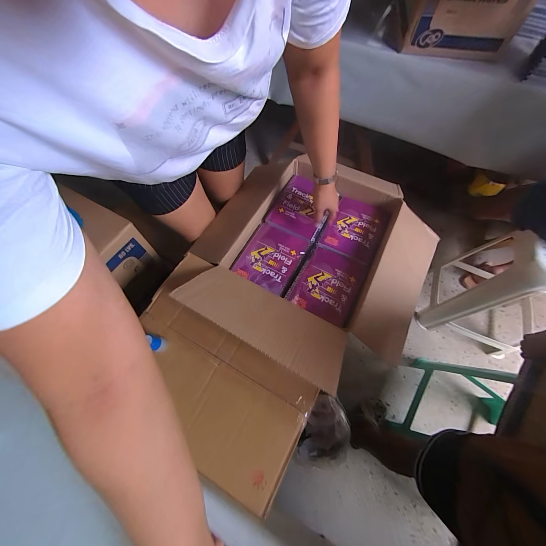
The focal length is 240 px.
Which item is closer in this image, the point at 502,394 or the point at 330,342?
the point at 330,342

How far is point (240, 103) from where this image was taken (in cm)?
27.4

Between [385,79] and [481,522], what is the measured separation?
4.675 ft

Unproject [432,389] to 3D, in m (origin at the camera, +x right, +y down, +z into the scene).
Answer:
(0.791, 0.580, 1.174)

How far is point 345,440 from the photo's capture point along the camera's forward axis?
0.692 m

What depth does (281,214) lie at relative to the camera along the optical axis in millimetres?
708

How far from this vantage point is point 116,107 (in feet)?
0.554

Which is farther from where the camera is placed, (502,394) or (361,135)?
(361,135)

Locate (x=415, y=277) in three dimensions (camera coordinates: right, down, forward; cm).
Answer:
(39.4, 1.1, 65.1)

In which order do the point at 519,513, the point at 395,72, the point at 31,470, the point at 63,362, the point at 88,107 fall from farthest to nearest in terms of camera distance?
the point at 395,72 > the point at 31,470 > the point at 519,513 > the point at 63,362 > the point at 88,107

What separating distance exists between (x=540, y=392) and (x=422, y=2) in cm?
112.4

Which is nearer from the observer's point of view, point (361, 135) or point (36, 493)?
point (36, 493)

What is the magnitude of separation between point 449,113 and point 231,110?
1.099 m

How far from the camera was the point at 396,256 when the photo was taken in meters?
0.684

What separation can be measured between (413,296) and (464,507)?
425 mm

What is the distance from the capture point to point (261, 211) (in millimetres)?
667

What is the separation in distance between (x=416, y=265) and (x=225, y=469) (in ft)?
2.136

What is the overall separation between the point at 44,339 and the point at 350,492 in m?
1.273

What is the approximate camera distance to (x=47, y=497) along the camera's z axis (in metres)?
0.373

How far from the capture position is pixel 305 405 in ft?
1.475

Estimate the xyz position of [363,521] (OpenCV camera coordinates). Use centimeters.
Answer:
(35.8, 97.8, 93.1)

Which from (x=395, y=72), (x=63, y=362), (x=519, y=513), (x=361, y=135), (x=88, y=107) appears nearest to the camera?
(x=88, y=107)

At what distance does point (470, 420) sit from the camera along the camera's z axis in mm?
1090
